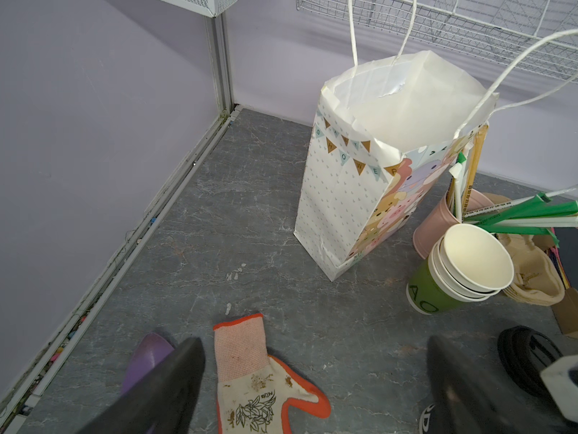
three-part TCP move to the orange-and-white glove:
left: 2.4 in; down: 9.1 in; forward: 4.5 in
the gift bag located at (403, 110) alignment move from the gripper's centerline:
right: 6.2 in; up: 1.9 in
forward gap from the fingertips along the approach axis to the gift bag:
14.6 in
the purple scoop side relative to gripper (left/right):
left
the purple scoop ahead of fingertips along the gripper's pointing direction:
5.6 in
